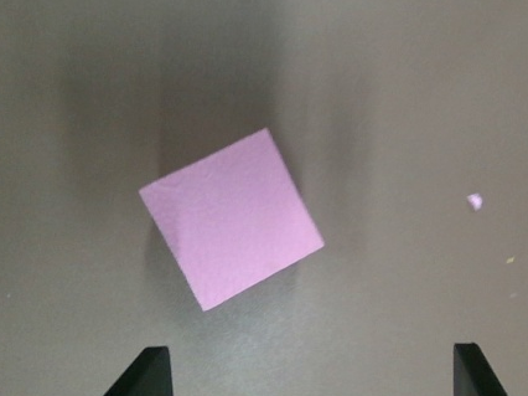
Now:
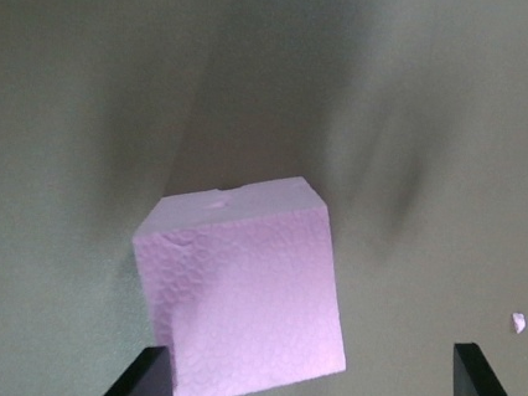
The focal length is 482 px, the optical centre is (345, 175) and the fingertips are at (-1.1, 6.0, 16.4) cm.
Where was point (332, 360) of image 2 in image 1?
[312, 241]
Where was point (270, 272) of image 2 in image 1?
[243, 188]
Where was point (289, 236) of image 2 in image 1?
[248, 157]
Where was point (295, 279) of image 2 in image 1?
[263, 188]
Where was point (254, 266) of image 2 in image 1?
[230, 187]
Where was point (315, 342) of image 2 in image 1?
[294, 231]
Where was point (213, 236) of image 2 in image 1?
[194, 173]
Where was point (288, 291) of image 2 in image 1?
[260, 198]
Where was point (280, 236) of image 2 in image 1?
[241, 159]
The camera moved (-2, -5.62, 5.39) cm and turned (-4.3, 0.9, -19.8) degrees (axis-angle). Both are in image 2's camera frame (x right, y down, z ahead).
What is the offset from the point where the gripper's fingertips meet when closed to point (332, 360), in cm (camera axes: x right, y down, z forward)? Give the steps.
In image 1: (312, 241)
Lens distortion: small
With the camera's turn undone = (312, 241) rotated by (4.3, -0.9, 19.8) degrees = (291, 189)
Shift in y = 189 − 360 = -171 px
Pixels from centre = 189 − 175 = 14 px
Depth = (focal length × move down − pixels from centre × move ahead) / shift = (482 × (-5.62) − 14 × 5.39) / (-171) = (-2708.84 − 75.46) / (-171) = -2784.3 / (-171) = 16.3 cm
Right of the camera = (x − centre x) × depth / focal length = (332 − 345) × 16.3 / 482 = -0.4 cm
Down from the camera = (y − centre y) × depth / focal length = (360 − 175) × 16.3 / 482 = 6.3 cm
From the fingertips = (right, down, depth) − fingertips = (-0.4, 6.3, 16.3) − (-1.1, 6.0, 16.4) = (0.7, 0.3, -0.1) cm
Between the fingers? yes
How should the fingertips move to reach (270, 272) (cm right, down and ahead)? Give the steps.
In image 1: (243, 188)
Lens distortion: small
With the camera's turn undone = (243, 188) rotated by (4.3, -0.9, 19.8) degrees = (243, 116)
Shift in y = 116 − 272 = -156 px
Pixels from centre = 116 − 175 = -59 px
Depth = (focal length × move down − pixels from centre × move ahead) / shift = (482 × (-5.62) − (-59) × 5.39) / (-156) = (-2708.84 − (-318.01)) / (-156) = -2390.83 / (-156) = 15.3 cm
Right of the camera = (x − centre x) × depth / focal length = (270 − 345) × 15.3 / 482 = -2.4 cm
Down from the camera = (y − centre y) × depth / focal length = (272 − 175) × 15.3 / 482 = 3.1 cm
From the fingertips = (right, down, depth) − fingertips = (-2.4, 3.1, 15.3) − (-1.1, 6.0, 16.4) = (-1.3, -2.9, -1.1) cm
Between the fingers? no
